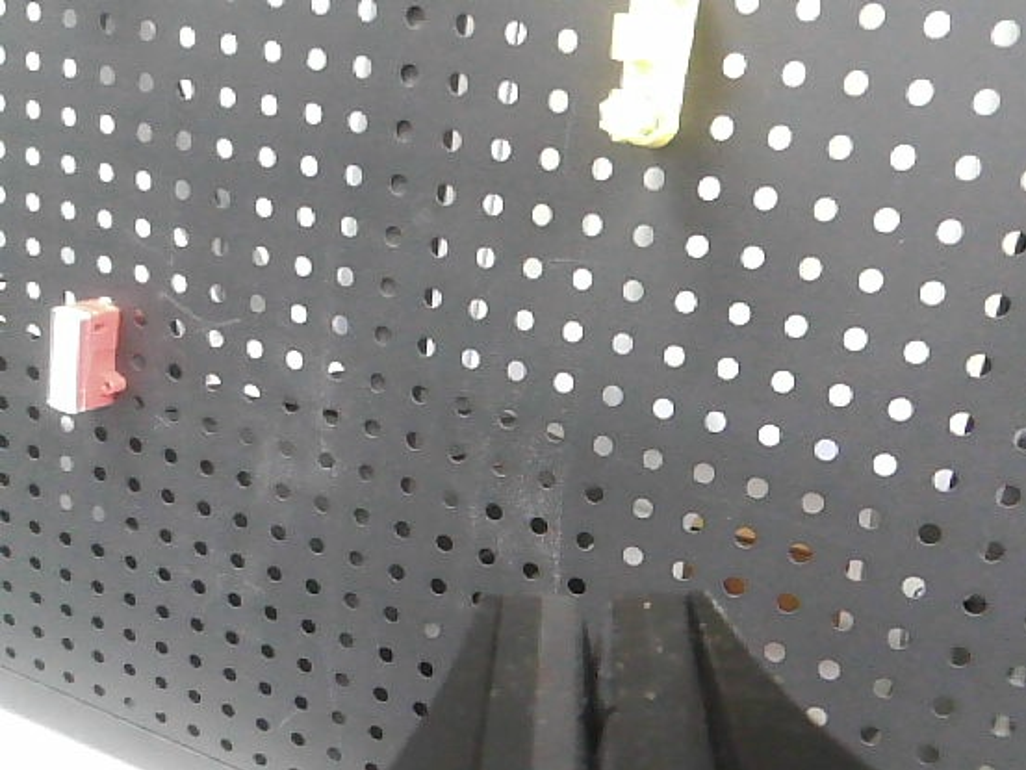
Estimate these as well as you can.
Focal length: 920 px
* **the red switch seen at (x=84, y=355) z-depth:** 32.3 cm
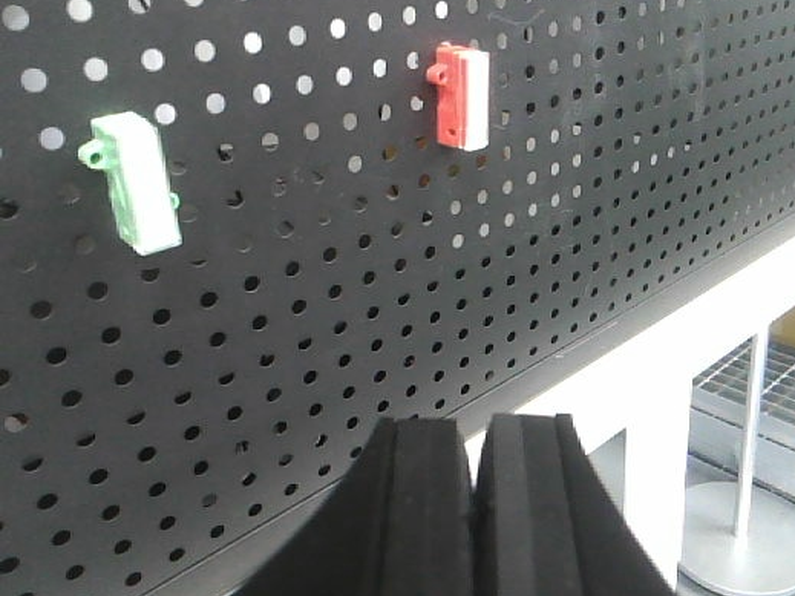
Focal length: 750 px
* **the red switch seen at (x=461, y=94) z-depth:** 28.5 cm
